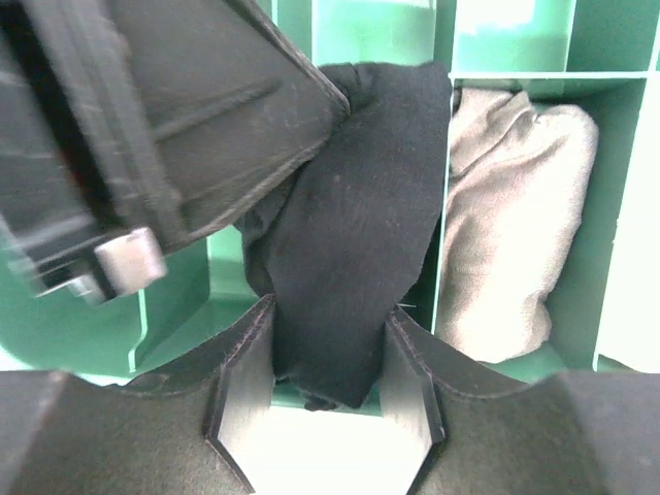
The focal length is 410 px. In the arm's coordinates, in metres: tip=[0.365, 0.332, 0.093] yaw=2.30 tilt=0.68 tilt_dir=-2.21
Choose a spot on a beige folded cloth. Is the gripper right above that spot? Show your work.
Beige folded cloth: pixel (512, 227)
Spot straight below the gripper: (326, 304)
Error right in the image ≈ 0.068 m
Error up in the image ≈ 0.028 m
Image right, in the arm's axes = (cos(yaw), sin(yaw)) = (cos(2.30), sin(2.30)) = (-0.666, 0.746)
Image up, in the arm's axes = (-sin(yaw), cos(yaw)) = (-0.746, -0.666)
Move = error right × image right + error up × image up = 0.068 × (-0.666, 0.746) + 0.028 × (-0.746, -0.666) = (-0.066, 0.032) m
Target = tip + move = (0.365, 0.332) + (-0.066, 0.032) = (0.299, 0.364) m
Length of the move = √((-0.066)² + 0.032²) = 0.073 m
Lined up (within 0.02 m)? 0.073 ≥ 0.02, so no
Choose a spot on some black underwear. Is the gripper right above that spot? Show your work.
Black underwear: pixel (351, 237)
Spot straight below the gripper: (326, 304)
Error right in the image ≈ 0.011 m
Error up in the image ≈ 0.029 m
Image right, in the arm's axes = (cos(yaw), sin(yaw)) = (cos(2.30), sin(2.30)) = (-0.666, 0.746)
Image up, in the arm's axes = (-sin(yaw), cos(yaw)) = (-0.746, -0.666)
Move = error right × image right + error up × image up = 0.011 × (-0.666, 0.746) + 0.029 × (-0.746, -0.666) = (-0.029, -0.011) m
Target = tip + move = (0.365, 0.332) + (-0.029, -0.011) = (0.336, 0.321) m
Length of the move = √((-0.029)² + (-0.011)²) = 0.031 m
Lined up (within 0.02 m)? 0.031 ≥ 0.02, so no
